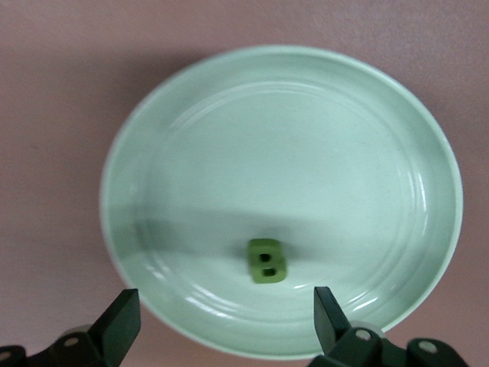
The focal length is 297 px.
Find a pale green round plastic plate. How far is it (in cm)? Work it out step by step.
Position in the image: (321, 137)
Edge pixels: (113, 260), (447, 141)
Apparent span = √((447 − 113)² + (260 − 141)²) = 355 px
Actual span ≈ 19.3 cm
Distance = focal length × actual span ÷ apparent span = 297 × 19.3 ÷ 355 = 16.1 cm
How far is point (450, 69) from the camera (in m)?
0.151
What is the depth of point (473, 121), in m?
0.159
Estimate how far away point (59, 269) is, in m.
0.224
